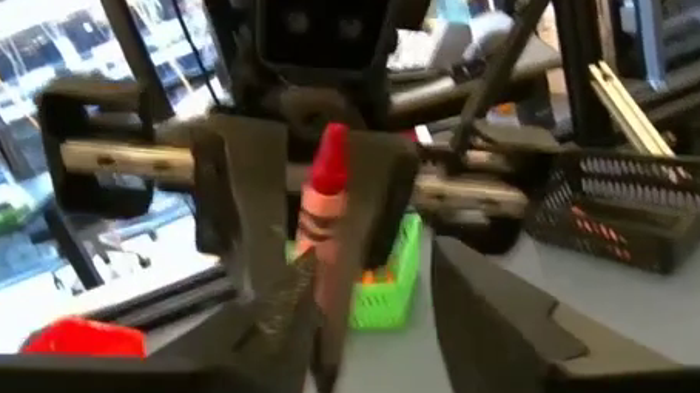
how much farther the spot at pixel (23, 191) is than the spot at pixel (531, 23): 1418mm
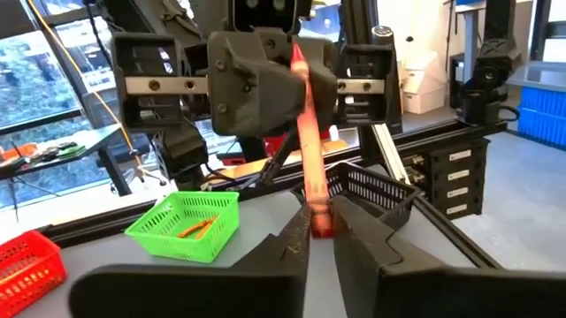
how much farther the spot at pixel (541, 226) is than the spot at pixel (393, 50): 1079mm
